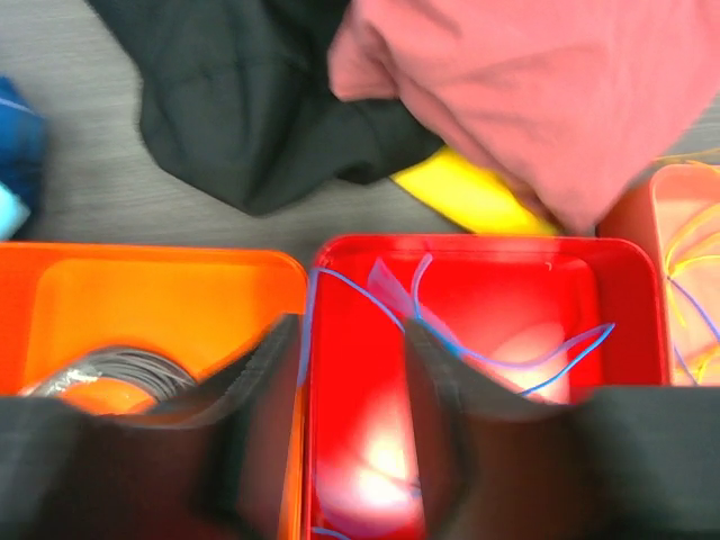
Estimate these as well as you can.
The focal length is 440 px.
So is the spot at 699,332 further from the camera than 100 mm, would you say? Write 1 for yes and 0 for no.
1

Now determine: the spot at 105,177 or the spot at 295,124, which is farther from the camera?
the spot at 105,177

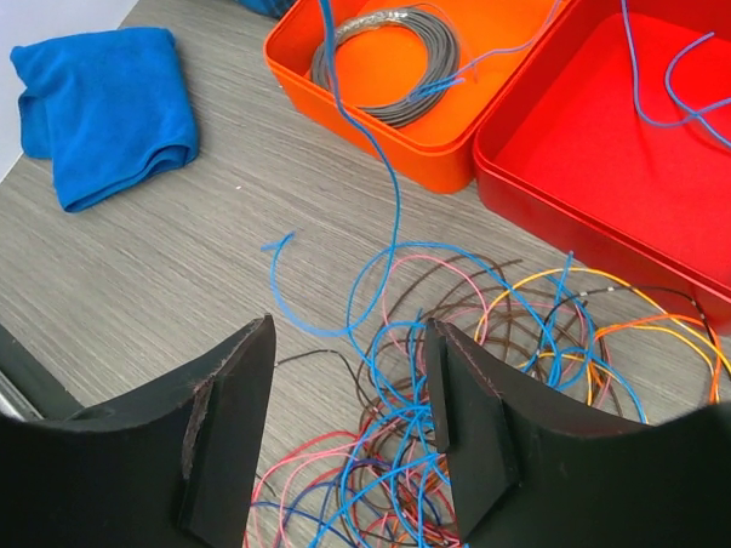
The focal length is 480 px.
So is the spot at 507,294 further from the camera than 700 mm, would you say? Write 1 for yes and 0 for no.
0

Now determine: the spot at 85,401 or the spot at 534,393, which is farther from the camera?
the spot at 85,401

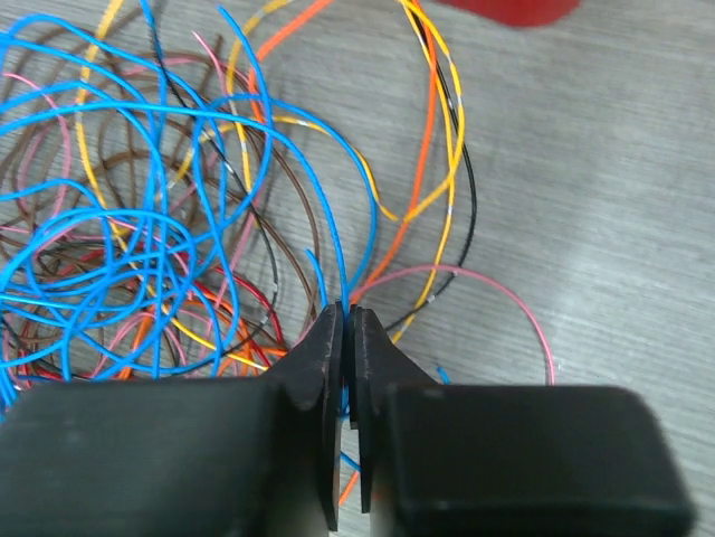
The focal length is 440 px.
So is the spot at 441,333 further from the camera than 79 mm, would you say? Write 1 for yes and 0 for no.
1

